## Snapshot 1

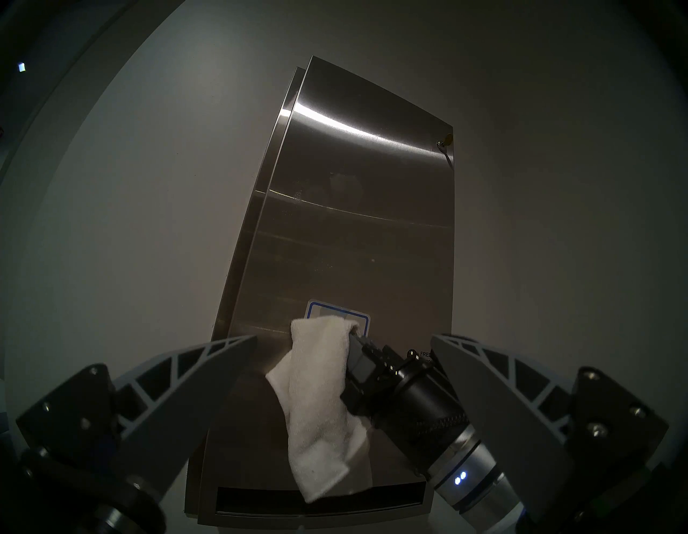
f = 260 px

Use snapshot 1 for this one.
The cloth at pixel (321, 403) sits 9.5 inches from the camera.
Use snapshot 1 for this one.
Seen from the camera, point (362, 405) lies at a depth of 8.0 inches.
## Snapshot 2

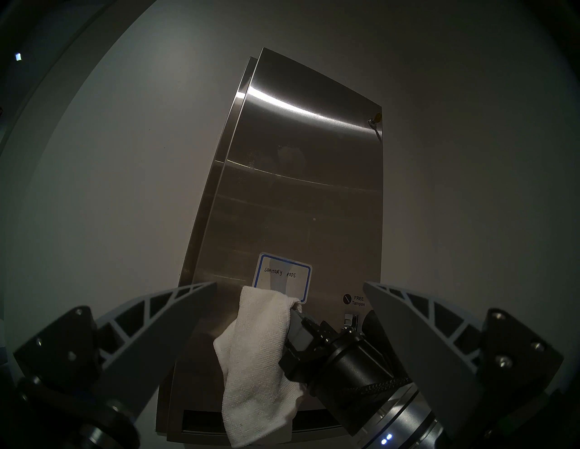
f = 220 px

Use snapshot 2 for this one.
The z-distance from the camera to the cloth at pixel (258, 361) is 8.6 inches.
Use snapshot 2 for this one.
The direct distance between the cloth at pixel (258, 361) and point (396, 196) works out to 18.9 inches.
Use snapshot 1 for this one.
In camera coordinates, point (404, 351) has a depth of 13.6 inches.
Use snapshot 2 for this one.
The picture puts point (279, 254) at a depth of 12.6 inches.
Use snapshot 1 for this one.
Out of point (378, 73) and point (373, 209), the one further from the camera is point (378, 73).
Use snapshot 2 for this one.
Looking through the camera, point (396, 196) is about 20.9 inches away.
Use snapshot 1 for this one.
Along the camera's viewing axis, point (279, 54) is 17.2 inches out.
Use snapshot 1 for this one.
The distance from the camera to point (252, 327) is 11.0 inches.
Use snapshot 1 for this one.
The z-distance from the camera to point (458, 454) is 6.7 inches.
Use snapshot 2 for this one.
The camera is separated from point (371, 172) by 16.9 inches.
